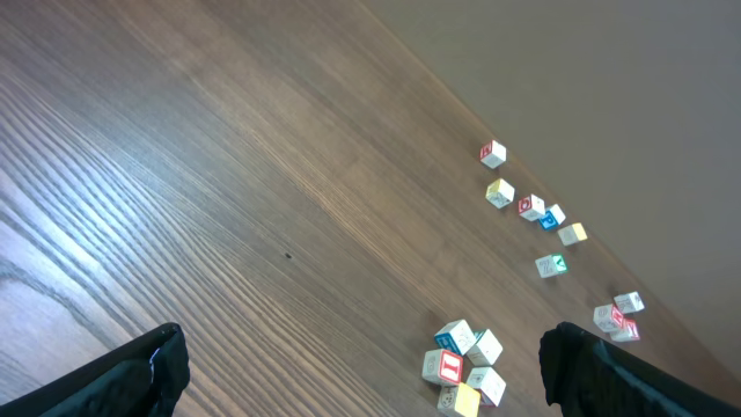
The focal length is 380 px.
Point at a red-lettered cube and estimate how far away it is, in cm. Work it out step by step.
Pixel: (444, 363)
Edge pixels: (424, 364), (461, 370)
Apparent size = sqrt((461 - 424)^2 + (370 - 364)^2) = 37 px
True size ≈ 3.9 cm
Distance from the camera = focal length * true size / apparent size = 380 * 3.9 / 37 = 40.1 cm
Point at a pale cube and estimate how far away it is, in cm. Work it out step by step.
Pixel: (454, 337)
Edge pixels: (445, 325), (467, 350)
Apparent size = sqrt((467 - 445)^2 + (350 - 325)^2) = 33 px
True size ≈ 3.6 cm
Distance from the camera = focal length * true size / apparent size = 380 * 3.6 / 33 = 41.5 cm
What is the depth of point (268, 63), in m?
0.487
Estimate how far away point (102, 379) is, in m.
0.066
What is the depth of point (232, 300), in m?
0.347
